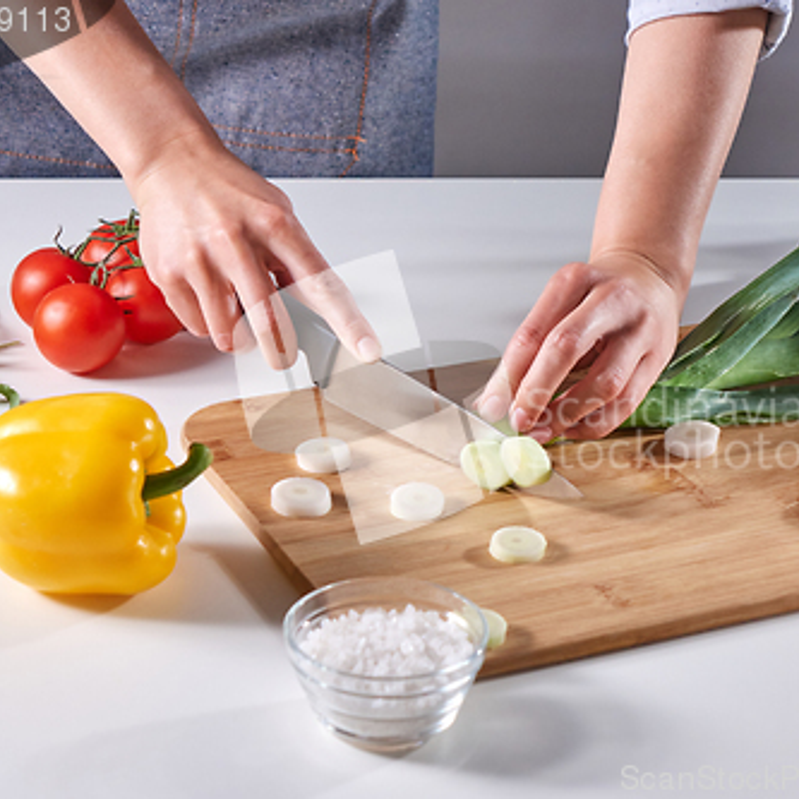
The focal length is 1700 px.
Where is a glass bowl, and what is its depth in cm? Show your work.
Pixel: (368, 692)
Opposite edges: (284, 637), (466, 689)
Apparent size = √((466 − 284)² + (689 − 637)²) = 189 px
Real size ≈ 7.2 cm
Distance from the camera = focal length × real size / apparent size = 1700 × 7.2 / 189 = 64.8 cm
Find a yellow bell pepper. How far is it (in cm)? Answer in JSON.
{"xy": [82, 493], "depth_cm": 69.5}
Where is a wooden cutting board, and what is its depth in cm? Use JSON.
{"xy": [622, 521], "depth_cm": 79.0}
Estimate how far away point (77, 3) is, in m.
0.871
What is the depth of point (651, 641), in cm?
72.2
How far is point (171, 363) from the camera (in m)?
0.937
